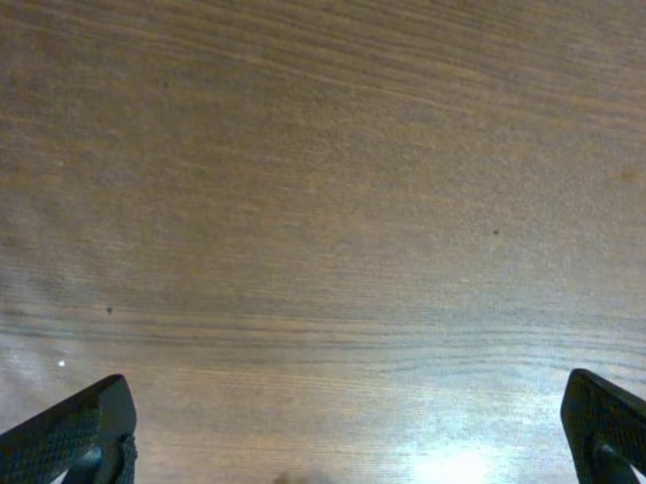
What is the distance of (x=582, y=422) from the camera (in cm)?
8.4

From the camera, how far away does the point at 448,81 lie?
9.66 inches

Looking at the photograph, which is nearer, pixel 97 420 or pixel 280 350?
pixel 97 420

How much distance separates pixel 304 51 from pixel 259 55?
0.96 inches

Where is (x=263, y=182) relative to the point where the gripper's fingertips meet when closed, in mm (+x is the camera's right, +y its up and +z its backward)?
(-39, 68, -154)

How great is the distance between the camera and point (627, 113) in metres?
0.259

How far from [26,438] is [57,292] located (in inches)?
8.30

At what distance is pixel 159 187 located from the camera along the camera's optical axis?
0.804 feet

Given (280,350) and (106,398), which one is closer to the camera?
(106,398)

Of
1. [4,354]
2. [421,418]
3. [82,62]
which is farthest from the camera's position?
[421,418]

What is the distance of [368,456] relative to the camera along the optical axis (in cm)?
29.6

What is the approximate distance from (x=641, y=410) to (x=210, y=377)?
0.793 feet

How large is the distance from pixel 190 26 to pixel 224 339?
0.573 ft

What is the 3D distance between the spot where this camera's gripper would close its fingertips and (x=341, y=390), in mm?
198

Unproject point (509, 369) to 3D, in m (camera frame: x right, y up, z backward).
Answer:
(0.129, -0.088, -0.292)

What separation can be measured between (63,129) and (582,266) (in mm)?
319

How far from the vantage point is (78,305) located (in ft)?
0.837

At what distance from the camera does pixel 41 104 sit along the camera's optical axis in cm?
23.1

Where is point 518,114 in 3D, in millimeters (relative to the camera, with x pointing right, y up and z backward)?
(117, 76, -253)

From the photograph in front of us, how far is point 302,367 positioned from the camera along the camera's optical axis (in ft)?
0.907

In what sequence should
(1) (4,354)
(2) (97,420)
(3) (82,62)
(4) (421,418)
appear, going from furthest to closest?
(4) (421,418), (1) (4,354), (3) (82,62), (2) (97,420)

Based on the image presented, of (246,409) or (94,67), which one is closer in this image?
(94,67)

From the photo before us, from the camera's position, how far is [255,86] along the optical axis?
23.8cm

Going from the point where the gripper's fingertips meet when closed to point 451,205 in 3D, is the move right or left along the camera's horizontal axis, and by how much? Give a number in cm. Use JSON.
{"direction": "right", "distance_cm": 7.3}

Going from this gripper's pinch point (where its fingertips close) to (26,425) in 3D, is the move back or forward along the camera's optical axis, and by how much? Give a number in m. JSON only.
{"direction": "back", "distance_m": 0.023}

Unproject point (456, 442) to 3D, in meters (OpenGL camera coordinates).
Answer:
(0.095, -0.142, -0.301)

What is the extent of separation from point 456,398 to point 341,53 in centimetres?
23.2
